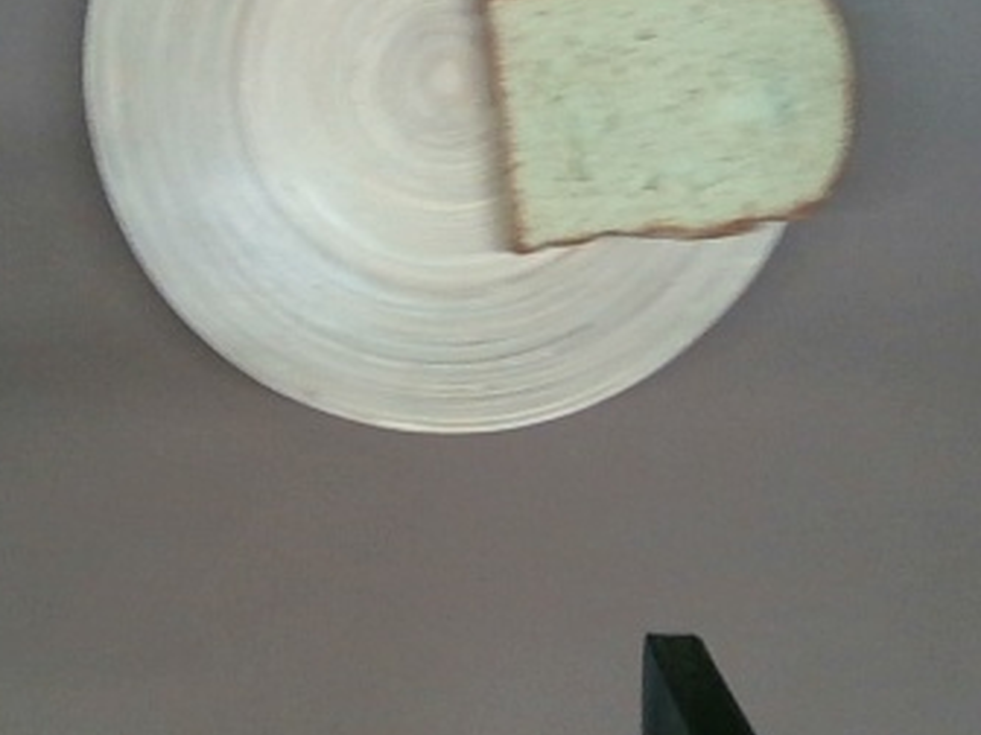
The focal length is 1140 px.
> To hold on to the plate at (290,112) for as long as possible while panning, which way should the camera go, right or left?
left
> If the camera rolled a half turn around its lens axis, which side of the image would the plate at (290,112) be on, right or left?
right
